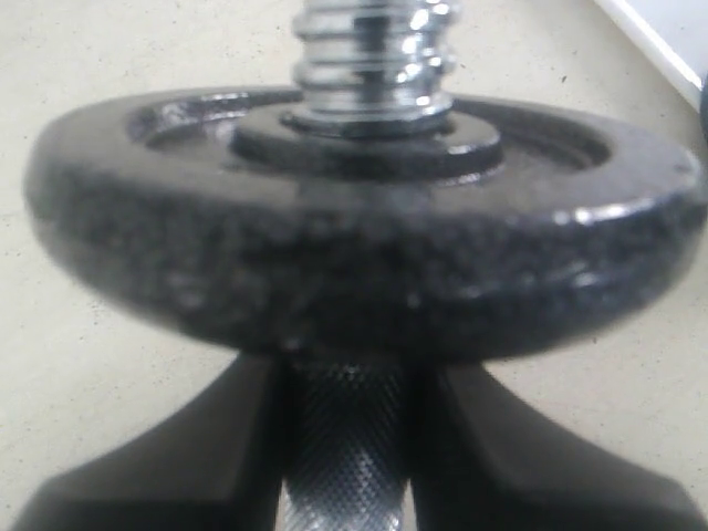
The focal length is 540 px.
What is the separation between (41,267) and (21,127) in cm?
6.7

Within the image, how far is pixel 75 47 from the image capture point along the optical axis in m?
0.263

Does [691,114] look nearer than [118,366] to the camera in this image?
No

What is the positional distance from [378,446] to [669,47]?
29.0cm

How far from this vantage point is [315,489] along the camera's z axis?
0.332ft

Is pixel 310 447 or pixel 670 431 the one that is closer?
pixel 310 447

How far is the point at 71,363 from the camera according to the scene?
225 mm

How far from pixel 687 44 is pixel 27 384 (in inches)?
14.07

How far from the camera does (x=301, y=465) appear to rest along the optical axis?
0.332 ft

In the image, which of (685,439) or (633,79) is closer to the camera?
(685,439)

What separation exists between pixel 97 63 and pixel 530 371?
0.804ft

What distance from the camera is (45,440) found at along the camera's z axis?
0.216 metres

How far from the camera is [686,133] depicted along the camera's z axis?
0.910ft

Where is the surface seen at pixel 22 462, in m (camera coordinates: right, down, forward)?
(-0.128, 0.086, 0.213)

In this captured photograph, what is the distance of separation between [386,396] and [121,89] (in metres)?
0.222

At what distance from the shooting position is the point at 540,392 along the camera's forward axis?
23.8cm

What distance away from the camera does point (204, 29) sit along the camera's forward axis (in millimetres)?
271

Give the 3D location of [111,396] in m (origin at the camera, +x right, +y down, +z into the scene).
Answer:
(-0.098, 0.063, 0.223)

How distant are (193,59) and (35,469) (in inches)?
7.48

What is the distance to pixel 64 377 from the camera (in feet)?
0.733

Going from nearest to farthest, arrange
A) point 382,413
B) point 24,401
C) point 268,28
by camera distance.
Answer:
point 382,413 → point 24,401 → point 268,28

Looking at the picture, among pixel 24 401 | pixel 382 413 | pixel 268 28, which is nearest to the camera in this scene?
pixel 382 413

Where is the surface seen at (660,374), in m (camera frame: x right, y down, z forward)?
(0.137, 0.059, 0.245)
